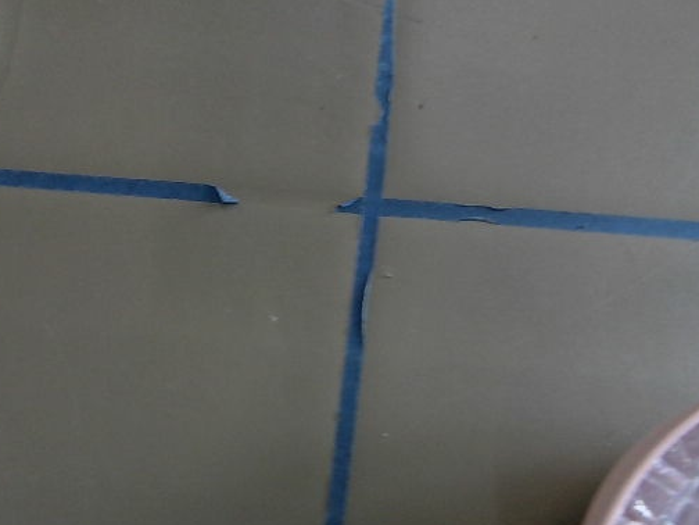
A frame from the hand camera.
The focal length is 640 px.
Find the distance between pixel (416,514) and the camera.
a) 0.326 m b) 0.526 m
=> a)
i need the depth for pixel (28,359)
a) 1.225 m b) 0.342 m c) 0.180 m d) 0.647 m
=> b)
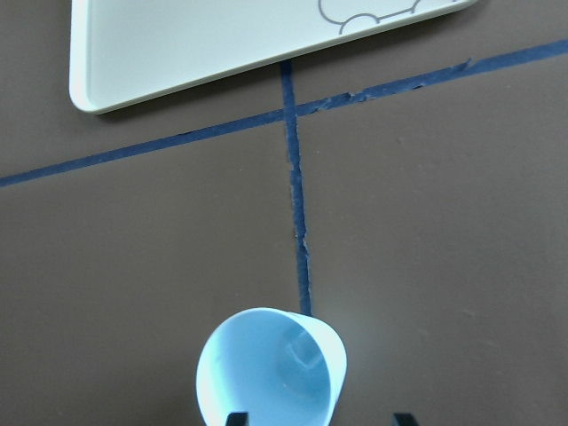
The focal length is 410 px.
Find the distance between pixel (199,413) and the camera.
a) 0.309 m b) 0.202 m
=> a)
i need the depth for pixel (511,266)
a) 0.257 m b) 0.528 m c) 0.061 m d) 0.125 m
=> a)
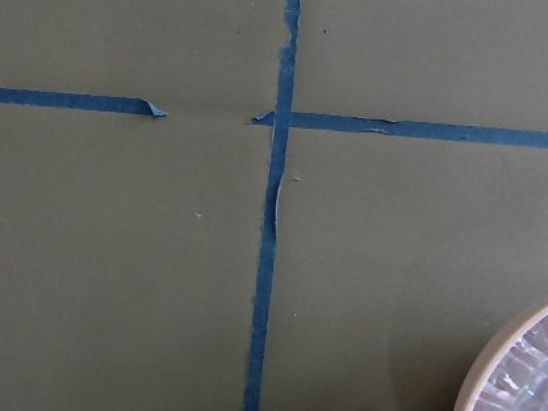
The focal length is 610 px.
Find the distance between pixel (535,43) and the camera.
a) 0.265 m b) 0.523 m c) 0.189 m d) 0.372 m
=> d)
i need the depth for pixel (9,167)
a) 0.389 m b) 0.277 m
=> a)
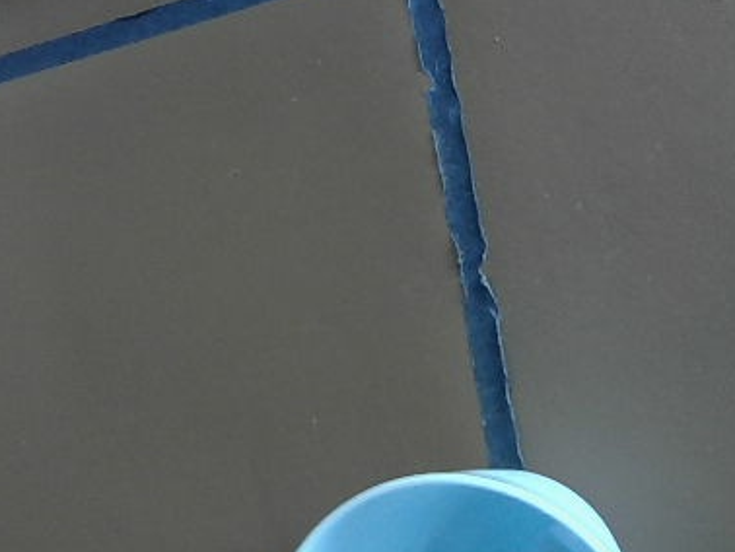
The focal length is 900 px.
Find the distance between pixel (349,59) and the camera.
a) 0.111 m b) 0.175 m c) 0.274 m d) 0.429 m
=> c)
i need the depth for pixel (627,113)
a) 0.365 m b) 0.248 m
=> b)
